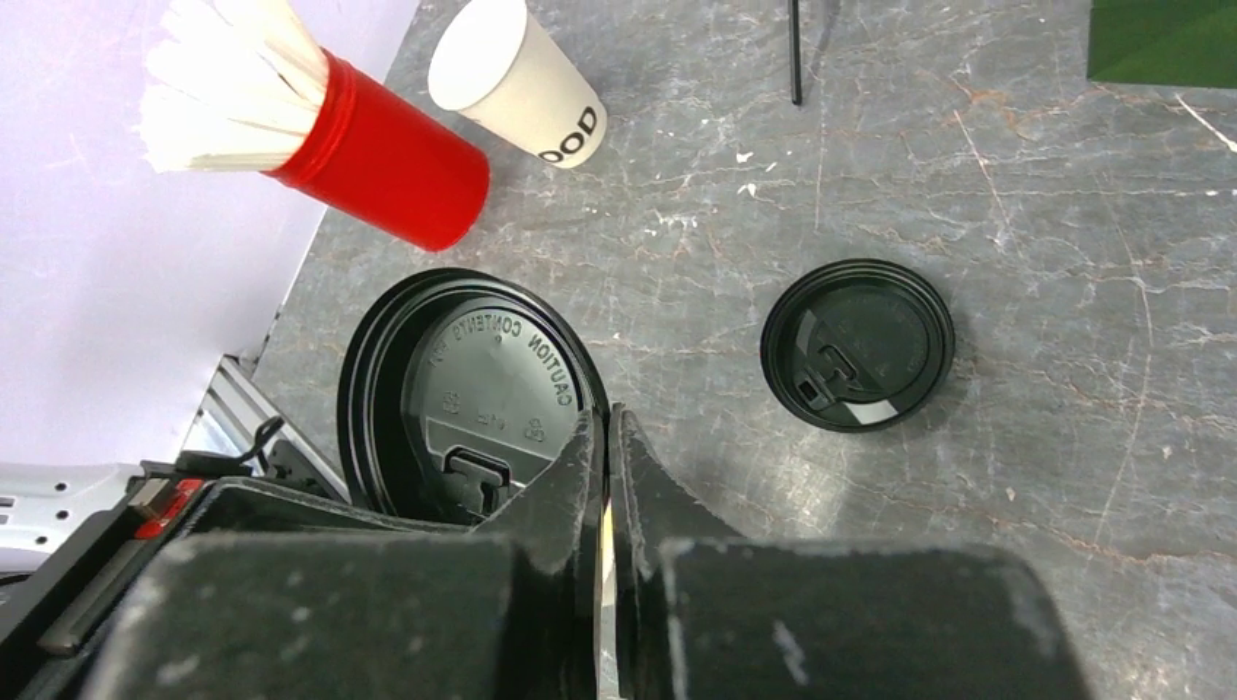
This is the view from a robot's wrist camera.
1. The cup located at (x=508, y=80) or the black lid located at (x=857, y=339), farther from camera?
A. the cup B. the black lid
A
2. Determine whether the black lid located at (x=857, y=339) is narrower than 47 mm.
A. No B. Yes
A
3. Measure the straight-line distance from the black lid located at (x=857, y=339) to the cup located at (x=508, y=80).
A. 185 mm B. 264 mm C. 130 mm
B
